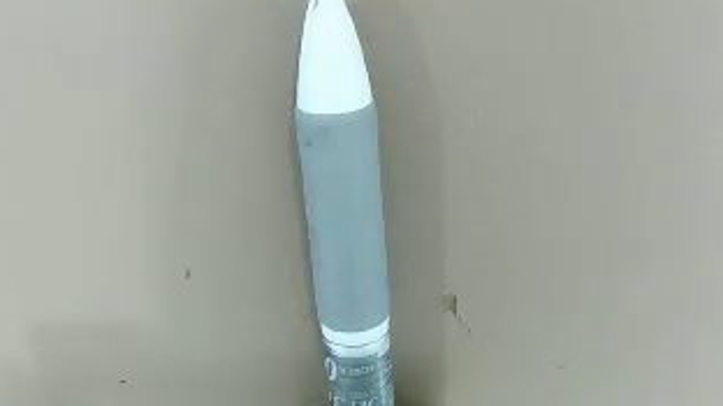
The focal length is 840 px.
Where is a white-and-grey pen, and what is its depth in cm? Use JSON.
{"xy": [337, 114], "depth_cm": 10.8}
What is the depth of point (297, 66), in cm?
11.7
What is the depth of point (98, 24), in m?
0.114
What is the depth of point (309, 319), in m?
0.139
